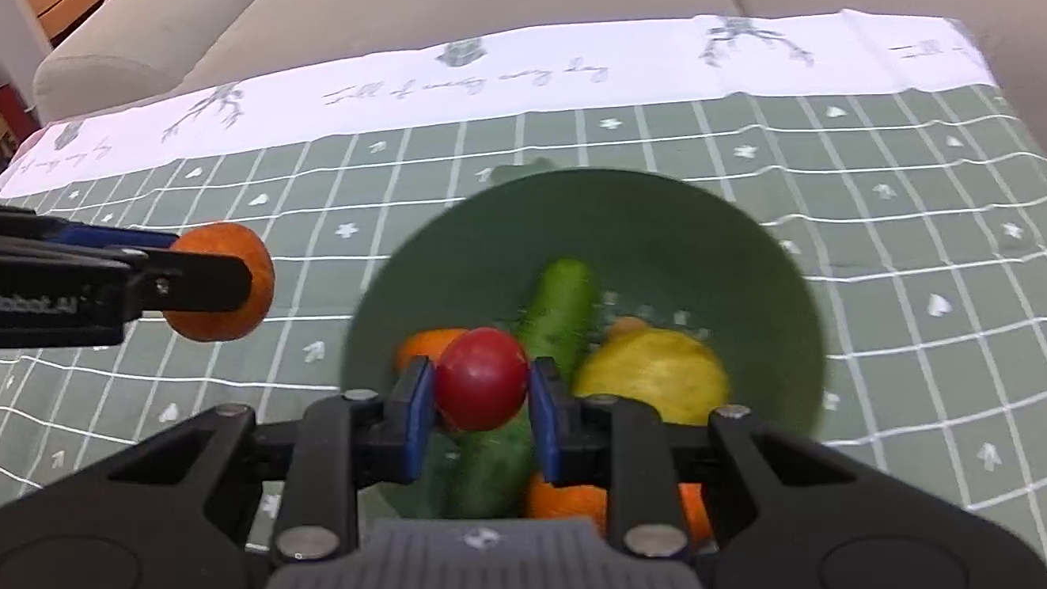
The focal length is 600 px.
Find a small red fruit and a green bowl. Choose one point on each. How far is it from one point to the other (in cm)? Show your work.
Small red fruit: pixel (481, 377), depth ≈ 14.0 cm
Green bowl: pixel (650, 218), depth ≈ 28.8 cm
Gap across the image ≈ 9.3 cm
Depth gap = 28.8 - 14.0 = 14.8 cm
Straight-line distance = √(gap across the image² + depth gap²) = √(9.3² + 14.8²) = 17.5 cm
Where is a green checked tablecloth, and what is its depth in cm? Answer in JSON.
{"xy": [888, 251], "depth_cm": 30.9}
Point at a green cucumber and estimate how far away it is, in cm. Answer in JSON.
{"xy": [560, 306], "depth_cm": 27.6}
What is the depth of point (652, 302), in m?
0.310
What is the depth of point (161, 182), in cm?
52.3
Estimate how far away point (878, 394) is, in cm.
25.1
